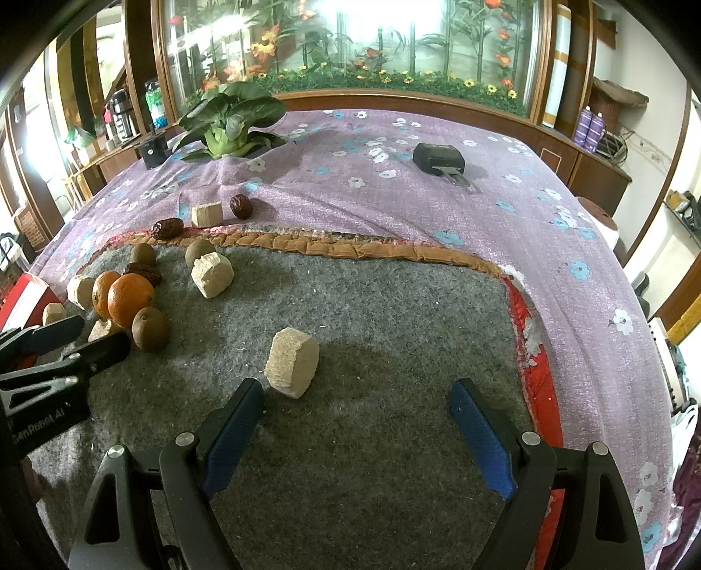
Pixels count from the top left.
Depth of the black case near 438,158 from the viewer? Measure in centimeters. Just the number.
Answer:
24.2
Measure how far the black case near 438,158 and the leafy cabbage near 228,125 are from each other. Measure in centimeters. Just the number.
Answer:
25.2
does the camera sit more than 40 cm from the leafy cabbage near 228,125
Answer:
no
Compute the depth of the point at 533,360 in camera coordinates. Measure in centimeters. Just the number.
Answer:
11.3
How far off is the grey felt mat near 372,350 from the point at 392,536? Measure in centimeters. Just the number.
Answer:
8.5
